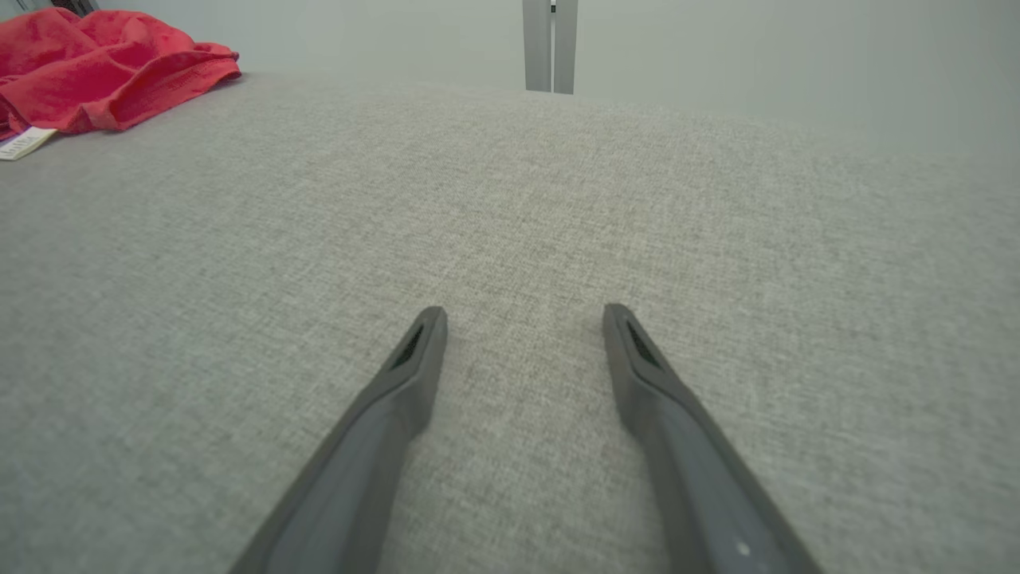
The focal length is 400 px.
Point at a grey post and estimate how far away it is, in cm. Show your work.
Pixel: (552, 43)
Edges: (523, 47), (575, 47)
Span in pixels = 575 - 523 = 52 px
Real span ≈ 7.4 cm
Depth = focal length · real span / span in pixels = 400 · 7.4 / 52 = 56.9 cm
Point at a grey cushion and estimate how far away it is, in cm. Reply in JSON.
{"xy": [510, 200], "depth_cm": 14.6}
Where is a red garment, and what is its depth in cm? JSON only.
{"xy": [96, 64], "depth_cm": 26.3}
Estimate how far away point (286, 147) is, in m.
0.191
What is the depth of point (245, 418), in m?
0.091
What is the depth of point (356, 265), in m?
0.125
